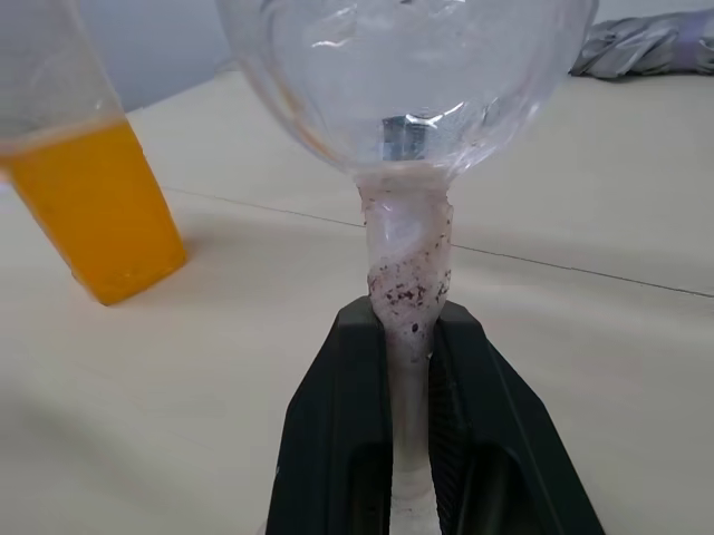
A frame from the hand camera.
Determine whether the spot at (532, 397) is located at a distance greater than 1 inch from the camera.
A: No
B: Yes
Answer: B: Yes
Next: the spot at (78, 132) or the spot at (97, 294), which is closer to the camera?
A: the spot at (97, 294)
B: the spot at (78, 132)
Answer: B: the spot at (78, 132)
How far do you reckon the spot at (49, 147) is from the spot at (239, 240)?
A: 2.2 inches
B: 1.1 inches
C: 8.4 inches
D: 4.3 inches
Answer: D: 4.3 inches
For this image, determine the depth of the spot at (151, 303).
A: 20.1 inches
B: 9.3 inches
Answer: B: 9.3 inches
